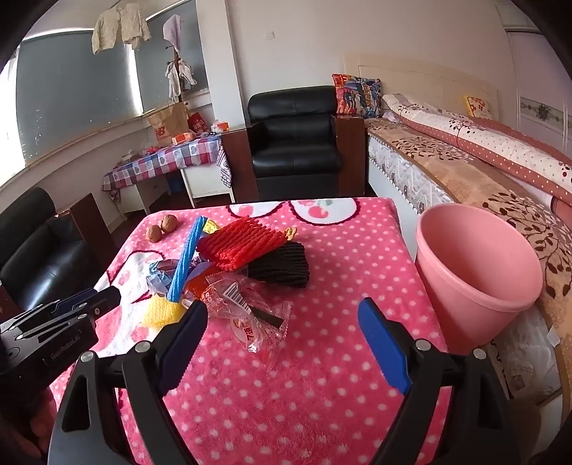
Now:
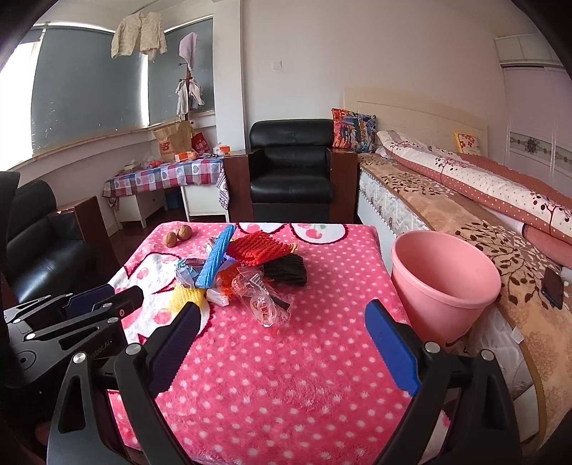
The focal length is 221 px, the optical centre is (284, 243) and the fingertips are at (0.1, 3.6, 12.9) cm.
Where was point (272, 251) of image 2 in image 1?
[258, 246]
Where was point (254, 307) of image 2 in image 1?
[235, 326]
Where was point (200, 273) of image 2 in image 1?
[172, 280]
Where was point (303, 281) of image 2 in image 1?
[302, 281]
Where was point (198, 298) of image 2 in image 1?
[173, 311]
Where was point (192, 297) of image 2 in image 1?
[167, 309]
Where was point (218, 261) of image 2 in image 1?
[184, 268]
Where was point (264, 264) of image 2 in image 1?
[248, 265]
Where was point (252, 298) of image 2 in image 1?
[230, 317]
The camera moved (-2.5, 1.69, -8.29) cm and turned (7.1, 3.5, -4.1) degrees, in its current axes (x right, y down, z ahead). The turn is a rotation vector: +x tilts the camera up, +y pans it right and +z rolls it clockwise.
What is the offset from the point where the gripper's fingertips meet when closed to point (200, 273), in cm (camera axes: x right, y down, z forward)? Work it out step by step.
Same point in image 1: (172, 280)
Lens distortion: too large to triangulate
Estimated depth ≈ 30.0 cm
Right of the camera ≈ -12.1 cm
Down from the camera ≈ 4.3 cm
From the fingertips = (right, down, depth) - fingertips = (-12.1, 4.3, 30.0) - (0.1, 3.6, 12.9) = (-12.2, 0.7, 17.1) cm
Between the fingers? no
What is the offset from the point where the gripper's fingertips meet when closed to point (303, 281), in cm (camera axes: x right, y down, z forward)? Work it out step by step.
Same point in image 1: (302, 281)
Lens distortion: small
Corrected for the turn = (302, 281) rotated by (-7.1, -3.5, 4.1) degrees = (285, 311)
Parallax in y = 311 - 281 = 30 px
Pixels from centre = 311 - 243 = 68 px
Depth = (focal length × move down - pixels from centre × move ahead) / parallax = (221 × 1.69 - 68 × (-8.29)) / 30 = (373.49 - (-563.72)) / 30 = 937.21 / 30 = 31.2 cm
Right of the camera = (x - centre x) × depth / focal length = (303 - 284) × 31.2 / 221 = 2.7 cm
Down from the camera = (y - centre y) × depth / focal length = (281 - 243) × 31.2 / 221 = 5.4 cm
From the fingertips = (right, down, depth) - fingertips = (2.7, 5.4, 31.2) - (0.1, 3.6, 12.9) = (2.6, 1.8, 18.3) cm
Between the fingers? no
